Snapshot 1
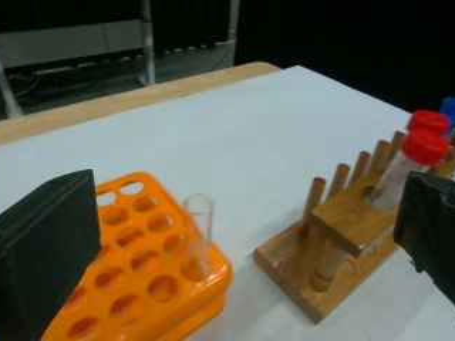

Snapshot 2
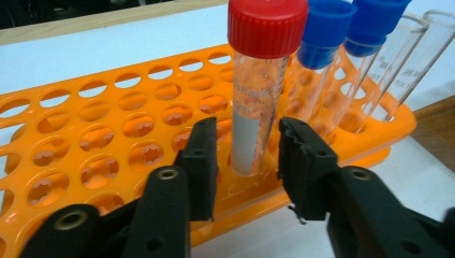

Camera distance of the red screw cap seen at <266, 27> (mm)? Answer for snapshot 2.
54 mm
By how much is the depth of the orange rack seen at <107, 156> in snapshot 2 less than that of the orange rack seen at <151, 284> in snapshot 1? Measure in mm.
59 mm
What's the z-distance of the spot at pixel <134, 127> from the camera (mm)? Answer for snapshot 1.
396 mm
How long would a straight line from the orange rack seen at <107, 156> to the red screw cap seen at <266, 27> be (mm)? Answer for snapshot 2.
104 mm
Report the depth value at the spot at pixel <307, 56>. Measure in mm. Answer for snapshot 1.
1234 mm
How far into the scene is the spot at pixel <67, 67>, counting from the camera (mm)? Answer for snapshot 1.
1981 mm
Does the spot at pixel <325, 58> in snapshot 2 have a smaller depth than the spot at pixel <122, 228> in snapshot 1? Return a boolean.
True
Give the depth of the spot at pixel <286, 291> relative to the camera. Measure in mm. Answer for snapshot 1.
231 mm
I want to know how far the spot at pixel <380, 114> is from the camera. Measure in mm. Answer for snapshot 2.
136 mm
